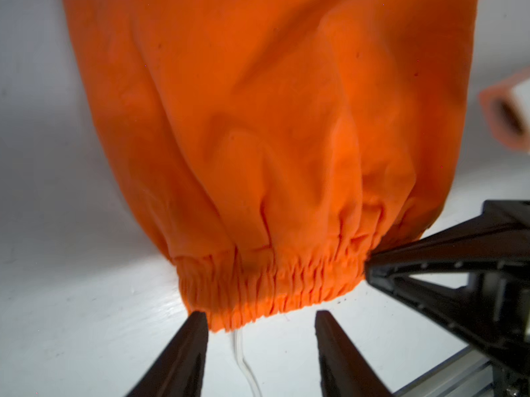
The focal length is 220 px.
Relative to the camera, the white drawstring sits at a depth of 17.0 cm.
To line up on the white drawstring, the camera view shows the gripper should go down.
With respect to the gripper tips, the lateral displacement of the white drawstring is 1.4 cm left.
